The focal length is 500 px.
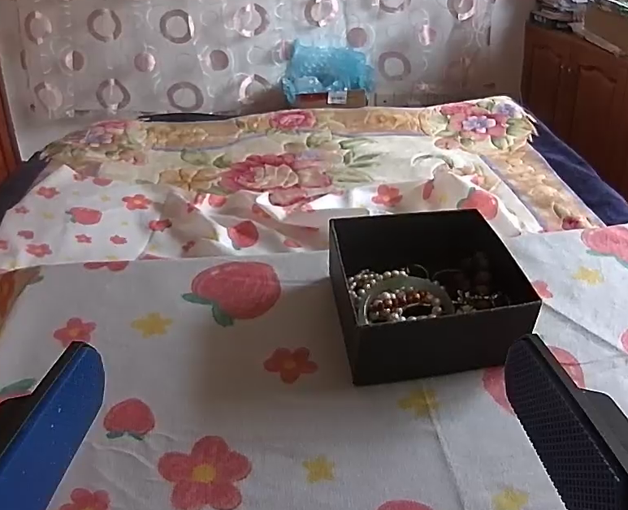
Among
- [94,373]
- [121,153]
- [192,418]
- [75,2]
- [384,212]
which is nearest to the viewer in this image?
[94,373]

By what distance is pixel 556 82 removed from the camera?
76.37 inches

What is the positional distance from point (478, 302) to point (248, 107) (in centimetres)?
196.7

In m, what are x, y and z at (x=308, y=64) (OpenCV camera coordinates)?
(-0.023, -0.821, 2.053)

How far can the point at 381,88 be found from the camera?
2159 mm

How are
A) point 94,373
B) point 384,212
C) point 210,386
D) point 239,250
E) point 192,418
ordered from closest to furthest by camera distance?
point 94,373, point 192,418, point 210,386, point 239,250, point 384,212

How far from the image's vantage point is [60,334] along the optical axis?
36.7 centimetres

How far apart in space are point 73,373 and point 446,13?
2269mm

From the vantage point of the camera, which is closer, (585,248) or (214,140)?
(585,248)

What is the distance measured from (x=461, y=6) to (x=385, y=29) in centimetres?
36.7

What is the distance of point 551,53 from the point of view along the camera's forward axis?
1.934 m

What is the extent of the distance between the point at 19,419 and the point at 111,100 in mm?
2246

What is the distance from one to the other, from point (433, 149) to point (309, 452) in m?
1.155

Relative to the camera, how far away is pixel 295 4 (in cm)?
193.9

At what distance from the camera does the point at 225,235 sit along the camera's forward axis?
0.947 metres

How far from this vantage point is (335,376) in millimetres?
339

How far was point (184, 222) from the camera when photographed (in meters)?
0.995

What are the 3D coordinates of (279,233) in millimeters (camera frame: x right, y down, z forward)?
(-68, -42, 972)

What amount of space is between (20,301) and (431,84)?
2113 millimetres

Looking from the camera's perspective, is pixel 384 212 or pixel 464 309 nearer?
pixel 464 309

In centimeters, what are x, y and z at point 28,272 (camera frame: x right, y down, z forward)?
(-29.3, 2.4, 45.6)

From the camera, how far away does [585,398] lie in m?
0.082

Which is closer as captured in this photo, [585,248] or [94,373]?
[94,373]
